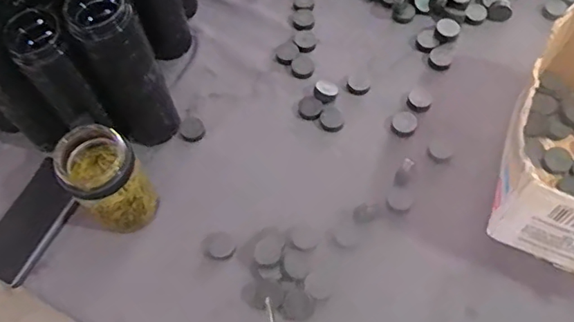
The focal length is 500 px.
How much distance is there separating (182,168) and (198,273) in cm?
14.4

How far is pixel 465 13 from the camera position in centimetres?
73.9

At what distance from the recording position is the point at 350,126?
2.184ft

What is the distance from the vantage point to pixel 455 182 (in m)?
0.622

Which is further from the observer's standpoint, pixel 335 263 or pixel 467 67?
pixel 467 67

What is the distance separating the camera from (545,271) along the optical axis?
1.903 ft

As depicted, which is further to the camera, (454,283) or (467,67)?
(467,67)

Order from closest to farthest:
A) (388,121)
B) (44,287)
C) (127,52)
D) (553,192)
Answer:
1. (553,192)
2. (127,52)
3. (44,287)
4. (388,121)

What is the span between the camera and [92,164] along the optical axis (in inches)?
22.64

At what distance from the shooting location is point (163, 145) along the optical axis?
2.176 feet

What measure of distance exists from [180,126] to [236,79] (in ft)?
0.360

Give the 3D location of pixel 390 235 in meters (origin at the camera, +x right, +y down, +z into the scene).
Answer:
(0.121, 0.088, 0.584)

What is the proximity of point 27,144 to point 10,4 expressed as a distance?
0.210 m

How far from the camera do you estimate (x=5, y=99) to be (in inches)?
22.90

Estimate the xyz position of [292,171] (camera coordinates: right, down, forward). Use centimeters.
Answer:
(0.7, 1.3, 65.0)

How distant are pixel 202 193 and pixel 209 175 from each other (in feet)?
0.088

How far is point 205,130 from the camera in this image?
2.200ft

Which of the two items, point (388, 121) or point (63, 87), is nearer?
point (63, 87)

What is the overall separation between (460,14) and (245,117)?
35.6 centimetres

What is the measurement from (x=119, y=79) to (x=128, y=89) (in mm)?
22

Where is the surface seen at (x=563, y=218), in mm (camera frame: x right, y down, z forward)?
(272, 56, 491)

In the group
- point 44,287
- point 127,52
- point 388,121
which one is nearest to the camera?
point 127,52

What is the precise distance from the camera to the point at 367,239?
582 millimetres
